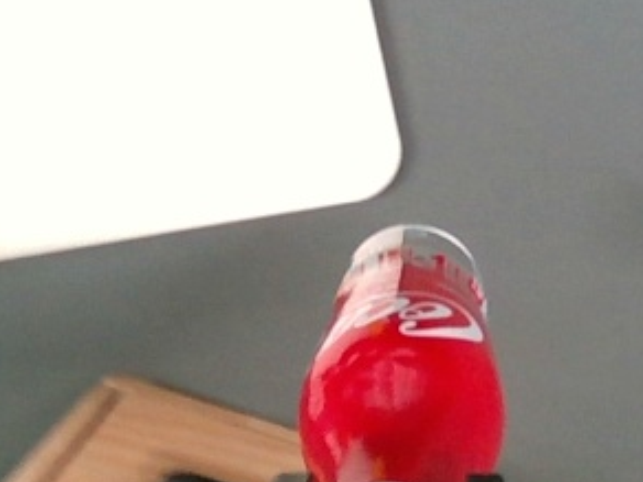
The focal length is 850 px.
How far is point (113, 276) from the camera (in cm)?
56.2
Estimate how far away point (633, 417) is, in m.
0.58
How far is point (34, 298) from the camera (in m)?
0.57
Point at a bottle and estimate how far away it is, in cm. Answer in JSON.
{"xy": [401, 375], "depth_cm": 19.5}
